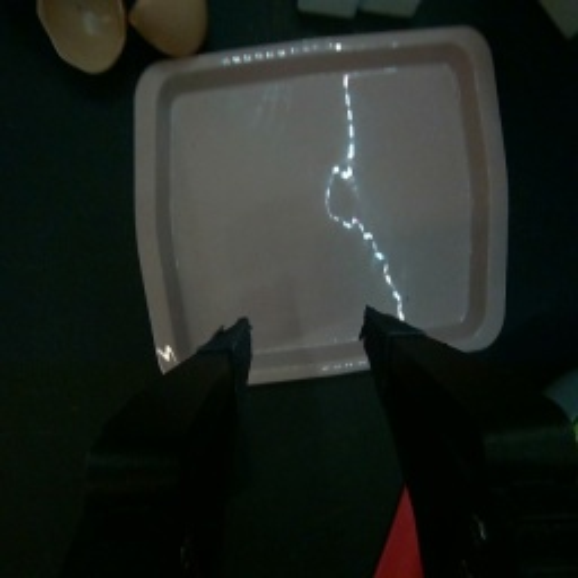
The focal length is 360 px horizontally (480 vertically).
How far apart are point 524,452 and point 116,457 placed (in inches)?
3.24

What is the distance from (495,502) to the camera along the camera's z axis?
0.069m

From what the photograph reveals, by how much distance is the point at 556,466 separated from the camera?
0.231 feet

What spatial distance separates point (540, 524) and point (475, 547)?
0.047 feet

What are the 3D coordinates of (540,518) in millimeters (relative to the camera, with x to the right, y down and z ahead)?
(48, 33, 67)

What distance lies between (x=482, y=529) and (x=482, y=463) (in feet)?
0.036

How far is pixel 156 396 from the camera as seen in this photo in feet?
0.291

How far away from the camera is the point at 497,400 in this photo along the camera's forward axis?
78 mm

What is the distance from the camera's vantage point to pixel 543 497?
6.9 centimetres

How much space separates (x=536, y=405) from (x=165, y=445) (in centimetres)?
7.9

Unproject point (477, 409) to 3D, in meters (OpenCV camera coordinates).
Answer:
(0.041, 0.019, 0.076)

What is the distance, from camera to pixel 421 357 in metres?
0.100

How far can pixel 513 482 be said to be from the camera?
7.0cm

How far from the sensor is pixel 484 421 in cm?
7.3

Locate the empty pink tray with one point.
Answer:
[314, 206]
